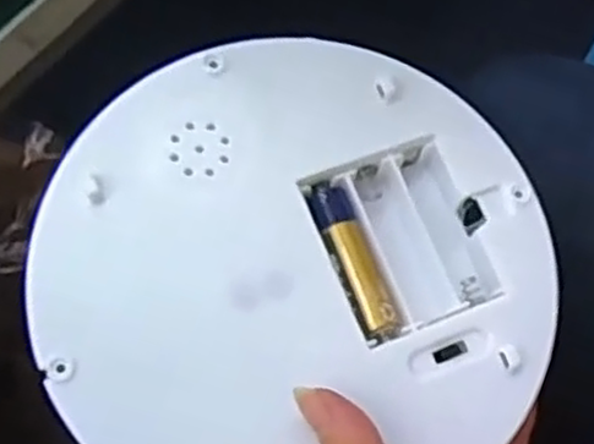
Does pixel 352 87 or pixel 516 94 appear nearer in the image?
pixel 352 87

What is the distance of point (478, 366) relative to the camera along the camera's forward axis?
0.810 ft

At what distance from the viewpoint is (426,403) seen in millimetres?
244

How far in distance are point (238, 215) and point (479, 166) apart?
0.255 ft

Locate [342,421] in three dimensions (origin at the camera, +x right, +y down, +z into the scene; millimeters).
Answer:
(12, 54, 228)

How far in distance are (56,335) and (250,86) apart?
9.5cm

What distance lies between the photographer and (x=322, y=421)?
0.229 metres

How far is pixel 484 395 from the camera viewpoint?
24.4cm

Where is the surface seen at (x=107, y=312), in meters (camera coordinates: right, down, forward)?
(-0.054, 0.026, 0.250)

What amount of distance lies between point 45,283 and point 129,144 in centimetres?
4.8

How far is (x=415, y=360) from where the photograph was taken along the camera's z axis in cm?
24.9

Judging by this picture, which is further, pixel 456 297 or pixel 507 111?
pixel 507 111

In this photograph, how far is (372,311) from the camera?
0.838 ft

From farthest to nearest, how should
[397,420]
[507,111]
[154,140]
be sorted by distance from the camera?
1. [507,111]
2. [154,140]
3. [397,420]

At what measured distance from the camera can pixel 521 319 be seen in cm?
25.3

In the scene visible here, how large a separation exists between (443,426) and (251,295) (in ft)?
0.225

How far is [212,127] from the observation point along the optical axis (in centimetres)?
26.9

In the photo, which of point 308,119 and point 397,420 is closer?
point 397,420

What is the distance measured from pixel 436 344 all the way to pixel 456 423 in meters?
0.025

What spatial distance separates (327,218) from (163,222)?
4.9 cm

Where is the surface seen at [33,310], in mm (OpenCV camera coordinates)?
(-73, 25, 249)

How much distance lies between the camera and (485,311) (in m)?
0.255

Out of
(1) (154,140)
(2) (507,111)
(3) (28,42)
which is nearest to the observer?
(1) (154,140)
